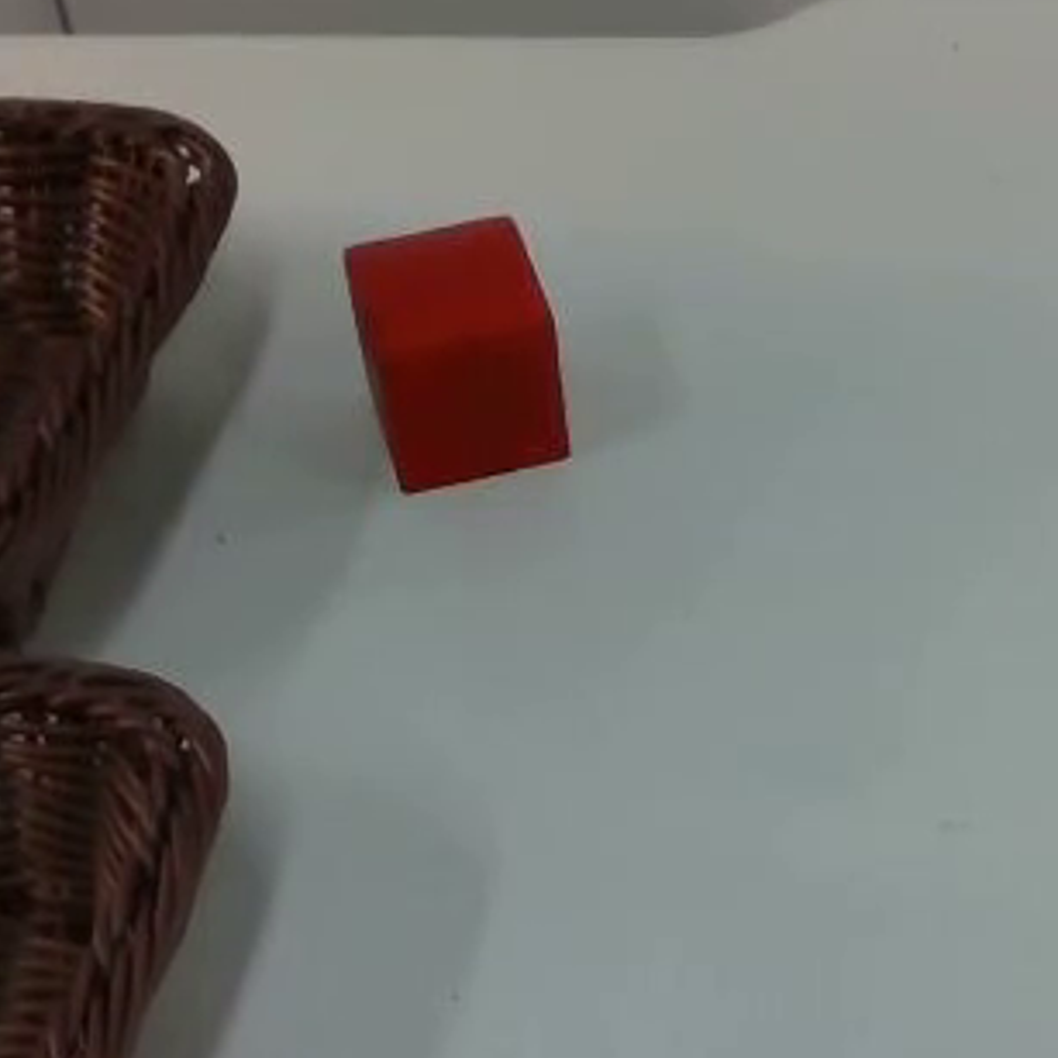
<question>Not the length, the width: how wide is the red cube?
a: 5 centimetres
b: 10 centimetres</question>
<answer>a</answer>
